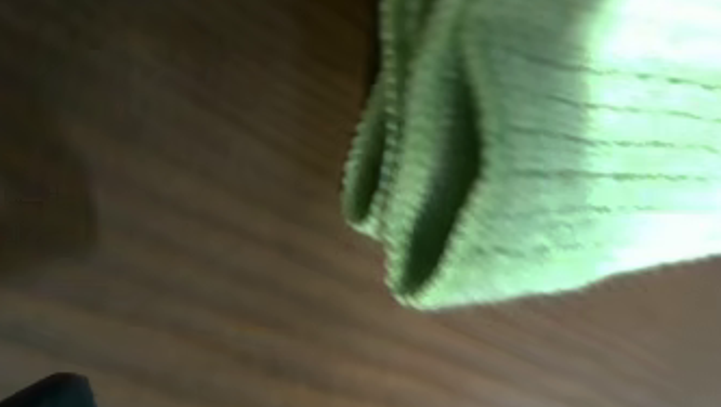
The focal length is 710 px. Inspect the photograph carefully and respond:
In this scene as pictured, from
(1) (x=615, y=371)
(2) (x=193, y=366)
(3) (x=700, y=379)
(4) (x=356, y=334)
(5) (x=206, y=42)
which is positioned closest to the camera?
(5) (x=206, y=42)

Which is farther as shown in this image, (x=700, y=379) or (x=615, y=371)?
(x=700, y=379)

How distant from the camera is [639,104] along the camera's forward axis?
0.145 m

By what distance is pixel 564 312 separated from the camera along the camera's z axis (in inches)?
8.55

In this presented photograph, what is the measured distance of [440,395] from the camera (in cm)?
19.3

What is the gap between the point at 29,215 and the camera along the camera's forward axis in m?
0.115

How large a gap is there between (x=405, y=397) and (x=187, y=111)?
99 millimetres

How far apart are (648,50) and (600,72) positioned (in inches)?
0.54

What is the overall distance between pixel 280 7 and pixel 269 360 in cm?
7.4

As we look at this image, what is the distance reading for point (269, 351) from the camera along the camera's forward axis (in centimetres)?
15.3

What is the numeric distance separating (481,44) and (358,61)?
3.2cm

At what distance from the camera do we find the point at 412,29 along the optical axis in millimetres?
124

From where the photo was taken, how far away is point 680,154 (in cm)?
16.0

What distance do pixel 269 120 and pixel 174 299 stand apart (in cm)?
3.8

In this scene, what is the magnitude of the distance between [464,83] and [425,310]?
7.6 centimetres

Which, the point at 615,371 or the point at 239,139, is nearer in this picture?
the point at 239,139

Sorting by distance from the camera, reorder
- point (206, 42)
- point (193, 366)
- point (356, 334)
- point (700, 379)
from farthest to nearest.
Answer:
point (700, 379), point (356, 334), point (193, 366), point (206, 42)

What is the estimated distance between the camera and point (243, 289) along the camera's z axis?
144 millimetres

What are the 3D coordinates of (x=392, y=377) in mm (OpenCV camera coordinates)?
(8, 43, 179)

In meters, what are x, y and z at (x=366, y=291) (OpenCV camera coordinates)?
(0.002, 0.020, 0.164)

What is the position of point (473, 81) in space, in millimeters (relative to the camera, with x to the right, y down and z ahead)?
(19, -21, 118)

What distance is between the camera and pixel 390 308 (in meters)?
0.171

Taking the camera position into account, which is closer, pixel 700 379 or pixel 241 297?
pixel 241 297
